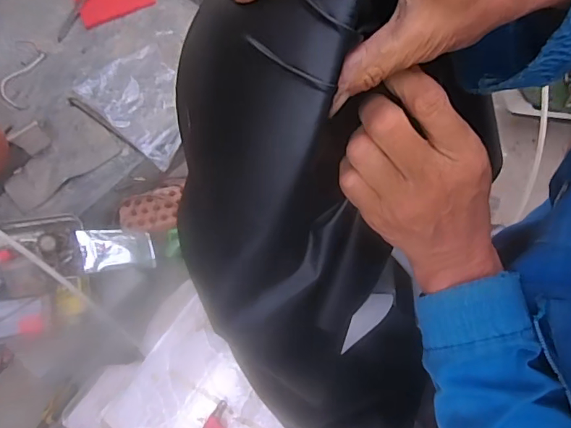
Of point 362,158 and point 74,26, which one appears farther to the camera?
point 74,26

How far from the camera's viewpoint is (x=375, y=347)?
0.539 metres

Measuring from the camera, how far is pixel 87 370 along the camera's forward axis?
1.219m

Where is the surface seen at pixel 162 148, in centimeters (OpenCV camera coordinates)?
(-32.0, -16.5, 132.5)

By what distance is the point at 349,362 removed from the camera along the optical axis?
0.508 meters

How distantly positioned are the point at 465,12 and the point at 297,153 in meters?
0.110

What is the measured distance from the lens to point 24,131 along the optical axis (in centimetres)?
130.8

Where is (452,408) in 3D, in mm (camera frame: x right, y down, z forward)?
(123, 142, 319)

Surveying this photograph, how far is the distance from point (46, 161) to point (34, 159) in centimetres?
3.6

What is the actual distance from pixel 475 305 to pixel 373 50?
0.179 meters

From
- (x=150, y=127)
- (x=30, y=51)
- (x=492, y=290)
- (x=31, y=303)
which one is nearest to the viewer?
(x=492, y=290)

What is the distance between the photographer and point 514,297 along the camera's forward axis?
1.004 ft

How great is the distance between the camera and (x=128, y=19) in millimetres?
1551

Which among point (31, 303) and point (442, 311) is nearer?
point (442, 311)

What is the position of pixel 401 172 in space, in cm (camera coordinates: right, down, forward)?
(6.9, -2.3, 27.3)

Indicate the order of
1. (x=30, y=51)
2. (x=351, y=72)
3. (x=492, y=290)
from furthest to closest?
(x=30, y=51) > (x=492, y=290) > (x=351, y=72)

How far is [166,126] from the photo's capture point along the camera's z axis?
1338 millimetres

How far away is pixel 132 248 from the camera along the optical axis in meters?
1.212

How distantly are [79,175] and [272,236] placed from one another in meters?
1.113

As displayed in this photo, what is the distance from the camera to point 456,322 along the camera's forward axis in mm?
312

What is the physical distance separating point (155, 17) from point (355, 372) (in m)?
1.376

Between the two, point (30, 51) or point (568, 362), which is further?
point (30, 51)

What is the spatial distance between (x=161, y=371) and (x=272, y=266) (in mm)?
544
